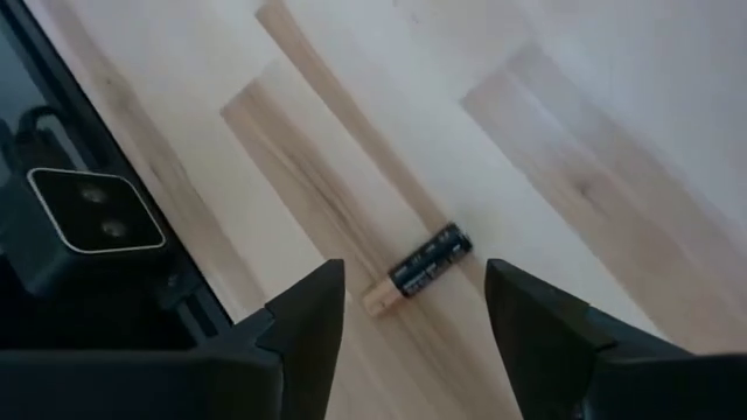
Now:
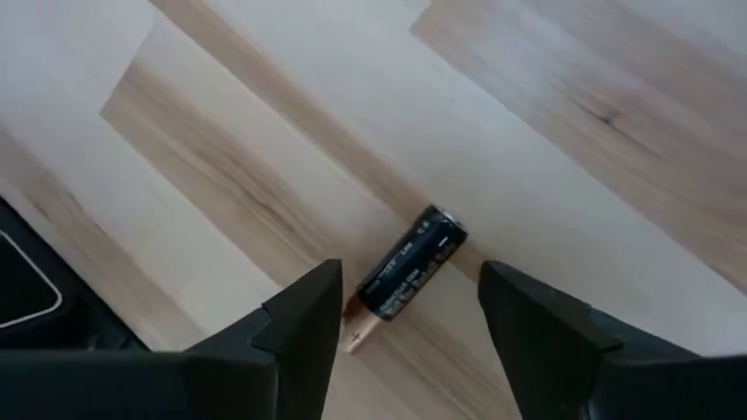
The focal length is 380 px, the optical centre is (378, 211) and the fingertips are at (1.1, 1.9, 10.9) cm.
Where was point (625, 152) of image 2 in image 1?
[590, 212]
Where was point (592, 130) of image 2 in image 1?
[571, 193]
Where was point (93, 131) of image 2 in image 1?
[210, 124]
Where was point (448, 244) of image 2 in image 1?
[459, 250]
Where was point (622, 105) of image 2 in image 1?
[592, 180]
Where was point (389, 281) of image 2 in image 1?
[413, 268]
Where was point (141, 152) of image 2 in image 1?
[245, 147]
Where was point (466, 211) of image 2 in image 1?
[474, 231]
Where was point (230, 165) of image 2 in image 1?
[310, 168]
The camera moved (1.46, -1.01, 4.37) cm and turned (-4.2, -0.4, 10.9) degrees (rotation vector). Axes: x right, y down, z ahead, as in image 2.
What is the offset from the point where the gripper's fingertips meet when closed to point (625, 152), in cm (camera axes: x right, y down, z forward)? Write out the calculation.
Same point in image 1: (590, 212)
Lens distortion: small
With the camera's turn undone = (590, 212) rotated by (4.2, 0.4, -10.9) degrees = (589, 143)
Parallax in x = 589 - 625 = -36 px
Pixels from centre = 589 - 378 = 211 px
Depth = (focal length · move right - pixels from centre · move ahead) / parallax = (380 · 1.46 - 211 · 4.37) / (-36) = (554.8 - 922.07) / (-36) = -367.27 / (-36) = 10.2 cm
Right of the camera = (x - centre x) · depth / focal length = (625 - 378) · 10.2 / 380 = 6.6 cm
Down from the camera = (y - centre y) · depth / focal length = (152 - 211) · 10.2 / 380 = -1.6 cm
From the fingertips = (right, down, depth) - fingertips = (6.6, -1.6, 10.2) - (1.1, 1.9, 10.9) = (5.5, -3.5, -0.7) cm
Between the fingers? no
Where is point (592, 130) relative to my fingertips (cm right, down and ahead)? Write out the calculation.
Same point in image 1: (571, 193)
Lens distortion: small
With the camera's turn undone = (571, 193) rotated by (4.2, 0.4, -10.9) degrees = (567, 128)
Parallax in x = 567 - 592 = -25 px
Pixels from centre = 567 - 378 = 189 px
Depth = (focal length · move right - pixels from centre · move ahead) / parallax = (380 · 1.46 - 189 · 4.37) / (-25) = (554.8 - 825.93) / (-25) = -271.13 / (-25) = 10.8 cm
Right of the camera = (x - centre x) · depth / focal length = (592 - 378) · 10.8 / 380 = 6.1 cm
Down from the camera = (y - centre y) · depth / focal length = (130 - 211) · 10.8 / 380 = -2.3 cm
From the fingertips = (right, down, depth) - fingertips = (6.1, -2.3, 10.8) - (1.1, 1.9, 10.9) = (5.0, -4.2, -0.1) cm
Between the fingers? no
